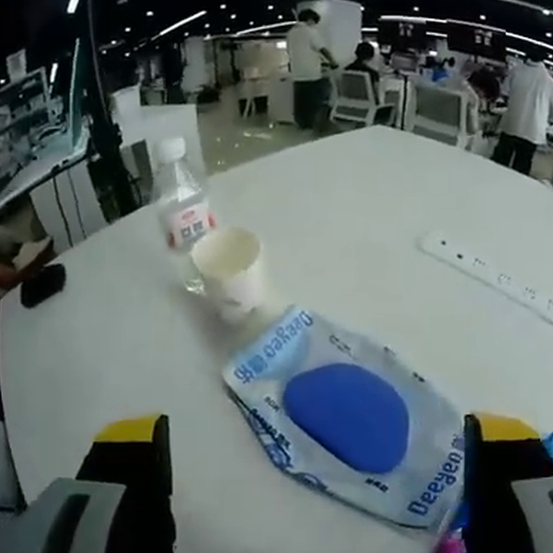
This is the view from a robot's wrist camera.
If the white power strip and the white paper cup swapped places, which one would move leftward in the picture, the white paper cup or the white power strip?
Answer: the white power strip
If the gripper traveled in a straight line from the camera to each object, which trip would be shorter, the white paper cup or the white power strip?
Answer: the white paper cup
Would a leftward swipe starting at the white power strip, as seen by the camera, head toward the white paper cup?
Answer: yes
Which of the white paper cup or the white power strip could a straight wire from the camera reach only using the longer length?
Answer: the white power strip
